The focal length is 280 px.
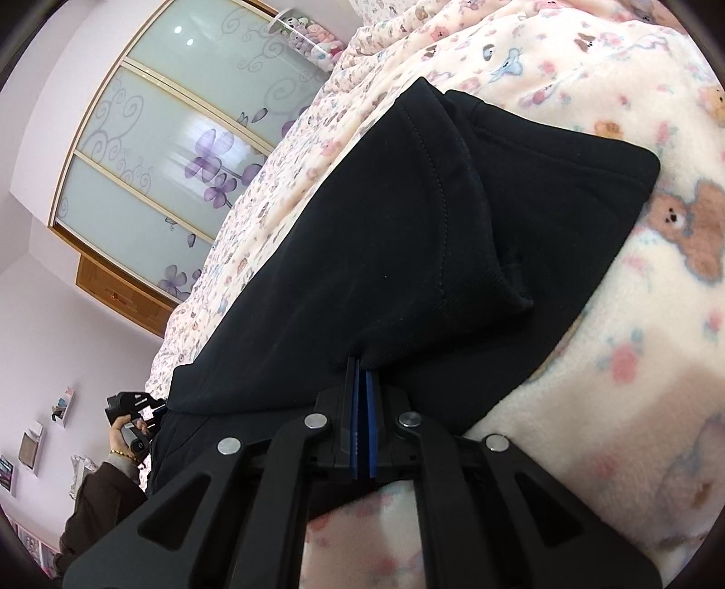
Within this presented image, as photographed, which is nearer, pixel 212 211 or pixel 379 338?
pixel 379 338

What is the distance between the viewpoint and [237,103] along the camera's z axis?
1.485 meters

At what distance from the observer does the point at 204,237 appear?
1948 mm

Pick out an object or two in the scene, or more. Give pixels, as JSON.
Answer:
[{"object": "black pants", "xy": [385, 236]}]

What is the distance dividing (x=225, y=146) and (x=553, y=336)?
7.168 ft

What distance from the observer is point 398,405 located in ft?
0.281

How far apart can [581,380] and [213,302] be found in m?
0.542

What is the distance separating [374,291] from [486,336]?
0.052m

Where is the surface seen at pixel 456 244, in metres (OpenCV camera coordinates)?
(0.031, -0.017, 0.089)

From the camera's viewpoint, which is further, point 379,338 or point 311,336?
point 311,336

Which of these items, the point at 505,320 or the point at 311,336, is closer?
the point at 505,320

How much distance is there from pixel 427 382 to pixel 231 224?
1.153 m

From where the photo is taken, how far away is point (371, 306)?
118mm

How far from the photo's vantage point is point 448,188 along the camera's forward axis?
3.94 inches

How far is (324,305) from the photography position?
0.461ft

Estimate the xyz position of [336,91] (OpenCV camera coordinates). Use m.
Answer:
(-0.081, -0.628, 0.690)

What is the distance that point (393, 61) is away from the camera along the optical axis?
29.6 cm

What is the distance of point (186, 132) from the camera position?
4.831 feet
